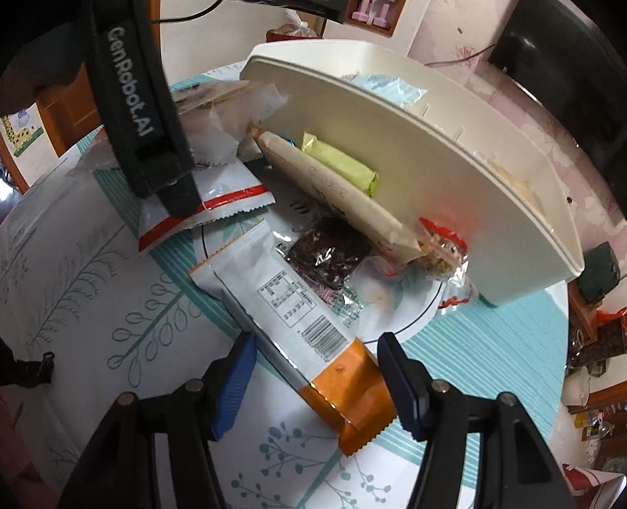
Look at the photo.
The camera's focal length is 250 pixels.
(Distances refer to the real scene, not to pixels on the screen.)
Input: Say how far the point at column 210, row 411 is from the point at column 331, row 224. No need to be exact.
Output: ~5 inches
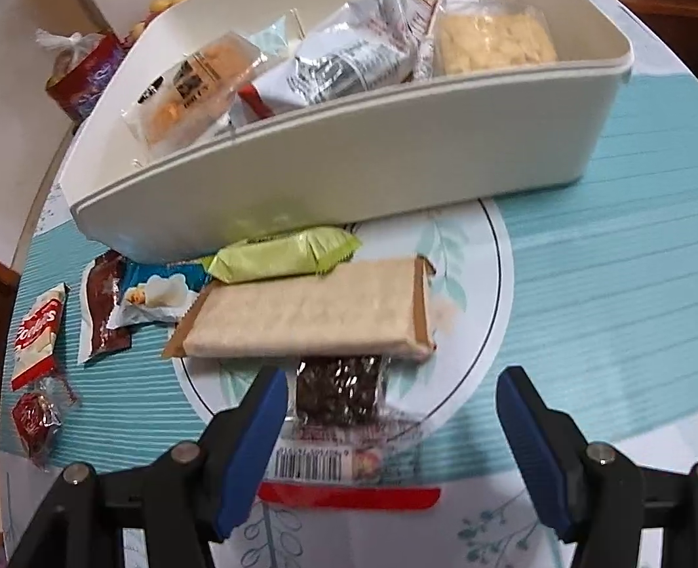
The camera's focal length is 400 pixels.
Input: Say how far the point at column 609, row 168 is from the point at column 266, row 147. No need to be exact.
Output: ~7 inches
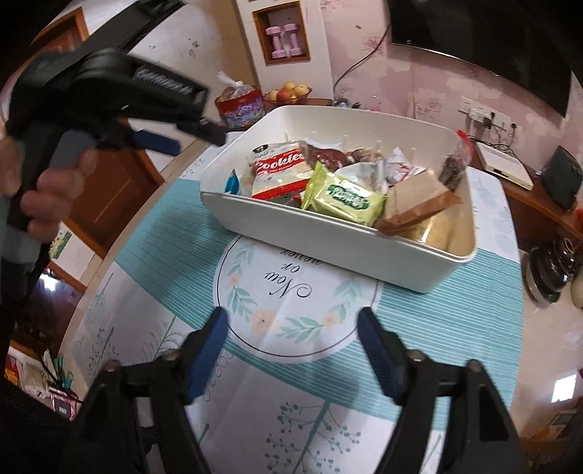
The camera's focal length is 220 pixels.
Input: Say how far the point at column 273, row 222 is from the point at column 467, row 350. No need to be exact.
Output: ~10 inches
